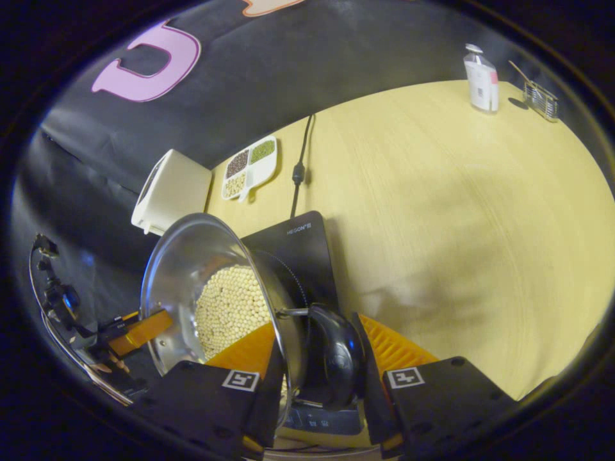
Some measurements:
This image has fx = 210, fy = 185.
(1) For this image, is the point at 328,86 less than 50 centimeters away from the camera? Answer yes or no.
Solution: Yes.
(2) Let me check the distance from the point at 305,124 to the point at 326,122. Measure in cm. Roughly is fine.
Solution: 6 centimeters.
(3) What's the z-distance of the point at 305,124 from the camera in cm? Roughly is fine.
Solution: 42 centimeters.
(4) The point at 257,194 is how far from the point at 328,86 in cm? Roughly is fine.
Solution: 31 centimeters.
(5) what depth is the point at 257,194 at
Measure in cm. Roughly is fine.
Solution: 40 centimeters.
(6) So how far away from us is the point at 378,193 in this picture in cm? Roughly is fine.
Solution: 27 centimeters.
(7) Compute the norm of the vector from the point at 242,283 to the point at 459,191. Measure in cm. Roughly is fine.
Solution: 31 centimeters.
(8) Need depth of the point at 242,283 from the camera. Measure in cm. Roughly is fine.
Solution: 23 centimeters.
